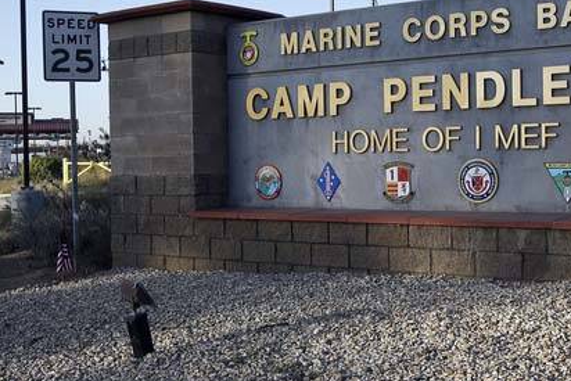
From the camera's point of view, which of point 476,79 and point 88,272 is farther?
point 88,272

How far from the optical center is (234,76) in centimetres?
1340

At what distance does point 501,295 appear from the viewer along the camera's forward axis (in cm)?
895

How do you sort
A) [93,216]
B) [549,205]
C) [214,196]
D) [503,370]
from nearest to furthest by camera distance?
[503,370] → [549,205] → [214,196] → [93,216]

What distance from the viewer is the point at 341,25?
39.9 ft

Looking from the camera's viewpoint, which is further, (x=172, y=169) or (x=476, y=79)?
(x=172, y=169)

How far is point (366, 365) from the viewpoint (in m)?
6.74

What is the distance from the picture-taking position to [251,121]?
1327 cm

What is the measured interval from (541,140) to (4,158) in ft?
187

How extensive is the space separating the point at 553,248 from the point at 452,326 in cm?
267

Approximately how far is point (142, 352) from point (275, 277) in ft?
13.0

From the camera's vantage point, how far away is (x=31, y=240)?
1680 centimetres

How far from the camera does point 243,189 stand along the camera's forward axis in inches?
528

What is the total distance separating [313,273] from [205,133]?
2799mm

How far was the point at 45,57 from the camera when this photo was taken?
1418 cm

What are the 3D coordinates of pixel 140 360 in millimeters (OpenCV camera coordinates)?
(-1154, 1361, 7842)

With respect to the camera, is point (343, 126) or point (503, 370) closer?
point (503, 370)

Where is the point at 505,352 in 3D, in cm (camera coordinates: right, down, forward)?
(156, 115, 668)

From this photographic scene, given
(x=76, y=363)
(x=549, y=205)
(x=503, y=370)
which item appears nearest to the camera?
(x=503, y=370)

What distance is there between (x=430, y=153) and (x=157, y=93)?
4331 millimetres

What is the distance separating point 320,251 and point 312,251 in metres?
0.13

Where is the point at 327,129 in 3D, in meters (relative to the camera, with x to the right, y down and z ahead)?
(0.56, -0.81, 12.43)

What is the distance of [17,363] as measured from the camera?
8.52 metres
